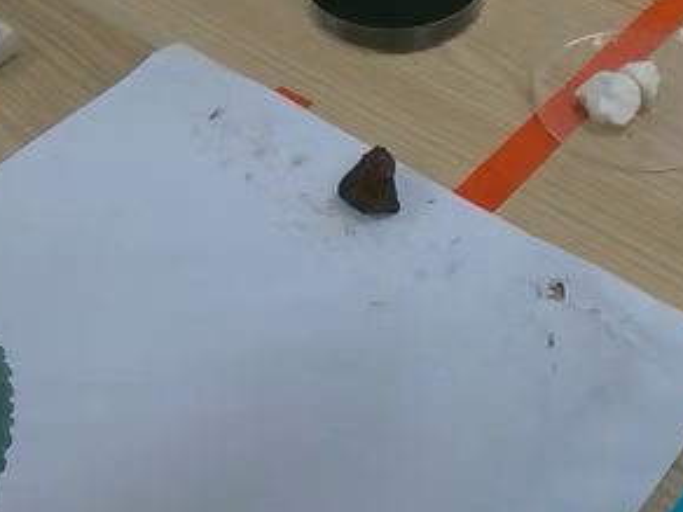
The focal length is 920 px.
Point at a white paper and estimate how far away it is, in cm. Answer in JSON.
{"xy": [328, 464], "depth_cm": 30.5}
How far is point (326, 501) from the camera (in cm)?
29.8
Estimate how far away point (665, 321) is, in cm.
33.6
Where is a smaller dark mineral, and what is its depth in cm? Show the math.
Pixel: (370, 190)
Opposite edges: (368, 150), (368, 213)
Apparent size = 213 - 150 = 63 px
Actual size ~ 2.6 cm
Distance from the camera = focal length * actual size / apparent size = 920 * 2.6 / 63 = 38.0 cm
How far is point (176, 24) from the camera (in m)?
0.437
